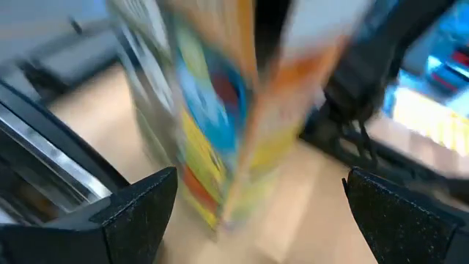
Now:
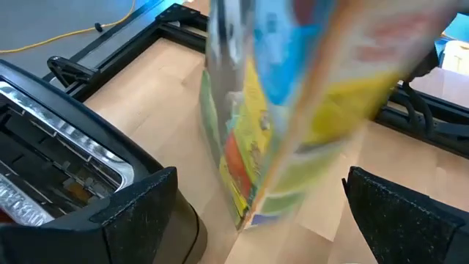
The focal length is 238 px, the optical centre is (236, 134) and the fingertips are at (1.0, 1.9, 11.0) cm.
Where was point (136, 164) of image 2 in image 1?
[102, 177]
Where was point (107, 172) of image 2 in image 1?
[72, 183]
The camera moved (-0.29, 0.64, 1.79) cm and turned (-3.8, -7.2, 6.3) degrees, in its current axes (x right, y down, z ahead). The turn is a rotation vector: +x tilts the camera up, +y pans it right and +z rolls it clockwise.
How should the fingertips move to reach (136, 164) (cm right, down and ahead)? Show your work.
Match in image 1: (102, 177)
Lens distortion: small
Without the rotation = (102, 177) rotated by (3.8, 7.2, -6.3) degrees = (144, 171)
Parallax in x = 144 - 136 = 8 px, too small to triangulate
Depth by eye ~ 12.8 cm
Right of the camera = (x - centre x) * depth / focal length = (136 - 236) * 12.8 / 238 = -5.4 cm
Down from the camera = (y - centre y) * depth / focal length = (164 - 134) * 12.8 / 238 = 1.6 cm
From the fingertips = (right, down, depth) - fingertips = (-5.4, 1.6, 12.8) - (1.0, 1.9, 11.0) = (-6.4, -0.3, 1.8) cm
Between the fingers? no
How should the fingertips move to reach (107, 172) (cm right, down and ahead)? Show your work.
Match in image 1: (72, 183)
Lens distortion: small
Without the rotation = (72, 183) rotated by (3.8, 7.2, -6.3) degrees = (119, 178)
Parallax in x = 119 - 107 = 12 px
Pixels from centre = 119 - 236 = -117 px
Depth = (focal length * move right - pixels from centre * move ahead) / parallax = (238 * (-0.29) - (-117) * 1.79) / 12 = (-69.02 - (-209.43)) / 12 = 140.41 / 12 = 11.7 cm
Right of the camera = (x - centre x) * depth / focal length = (107 - 236) * 11.7 / 238 = -6.3 cm
Down from the camera = (y - centre y) * depth / focal length = (172 - 134) * 11.7 / 238 = 1.9 cm
From the fingertips = (right, down, depth) - fingertips = (-6.3, 1.9, 11.7) - (1.0, 1.9, 11.0) = (-7.3, 0.0, 0.7) cm
Between the fingers? no
